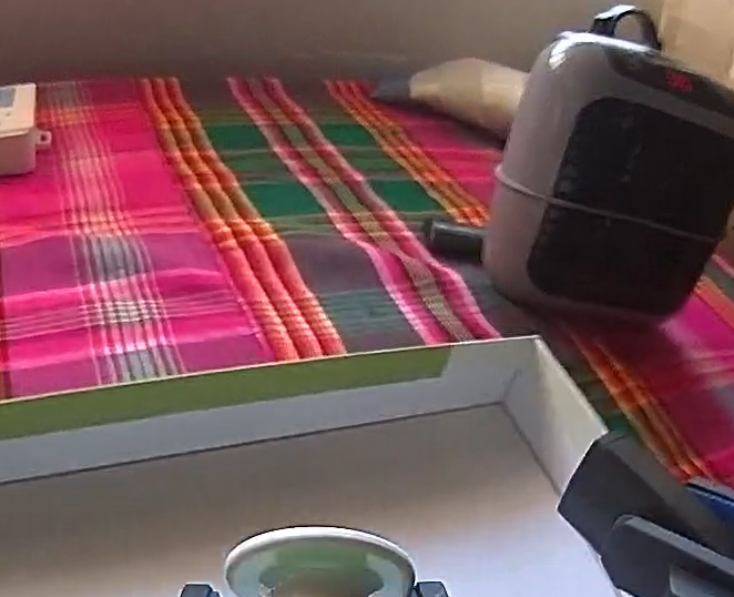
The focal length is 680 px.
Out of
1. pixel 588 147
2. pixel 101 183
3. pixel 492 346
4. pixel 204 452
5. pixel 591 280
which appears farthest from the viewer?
pixel 101 183

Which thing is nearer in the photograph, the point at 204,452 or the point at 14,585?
the point at 14,585

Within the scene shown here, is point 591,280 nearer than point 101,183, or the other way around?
point 591,280

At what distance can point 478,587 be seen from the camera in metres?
0.196

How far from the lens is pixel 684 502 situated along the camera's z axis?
0.483ft

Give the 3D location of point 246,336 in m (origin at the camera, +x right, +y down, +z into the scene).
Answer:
(-0.047, 0.015, 0.264)

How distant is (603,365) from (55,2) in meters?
0.435

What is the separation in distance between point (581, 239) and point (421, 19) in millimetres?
338

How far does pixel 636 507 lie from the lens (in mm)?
151

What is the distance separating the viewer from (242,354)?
25.5 cm

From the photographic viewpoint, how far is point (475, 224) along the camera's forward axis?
1.257 ft

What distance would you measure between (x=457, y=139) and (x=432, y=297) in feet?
0.684

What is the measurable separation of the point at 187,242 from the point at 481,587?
0.651ft

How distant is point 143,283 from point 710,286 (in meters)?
0.347

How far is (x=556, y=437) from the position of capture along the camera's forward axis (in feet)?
0.769

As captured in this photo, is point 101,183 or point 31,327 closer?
point 31,327

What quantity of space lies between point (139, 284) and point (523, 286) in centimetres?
17.0

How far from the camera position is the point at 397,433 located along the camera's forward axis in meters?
0.237

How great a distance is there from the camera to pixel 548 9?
589 millimetres

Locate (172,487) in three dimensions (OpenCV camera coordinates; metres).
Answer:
(-0.060, 0.057, 0.198)

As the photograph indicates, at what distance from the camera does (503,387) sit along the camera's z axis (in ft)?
0.841

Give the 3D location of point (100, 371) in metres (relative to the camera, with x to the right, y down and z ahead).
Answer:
(-0.096, 0.024, 0.232)

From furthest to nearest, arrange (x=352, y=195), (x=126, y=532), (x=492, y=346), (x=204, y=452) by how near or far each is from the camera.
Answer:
(x=352, y=195) > (x=492, y=346) > (x=204, y=452) > (x=126, y=532)
